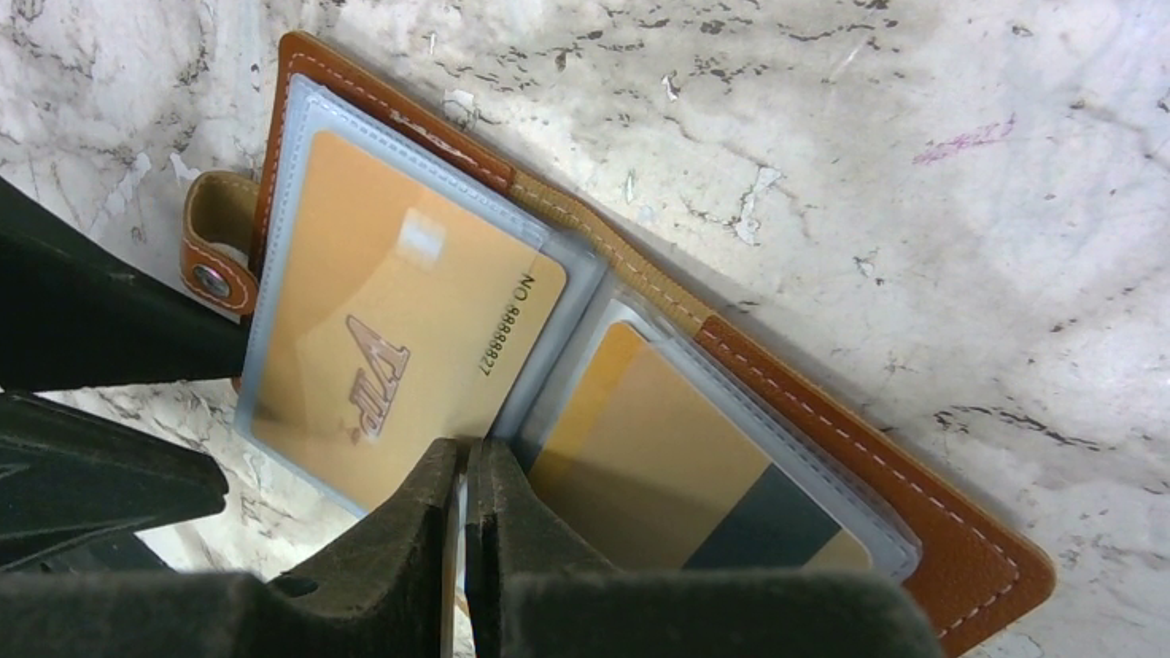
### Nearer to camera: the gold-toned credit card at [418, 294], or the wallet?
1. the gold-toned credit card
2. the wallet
2

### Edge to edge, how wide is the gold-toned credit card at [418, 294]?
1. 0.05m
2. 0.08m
1

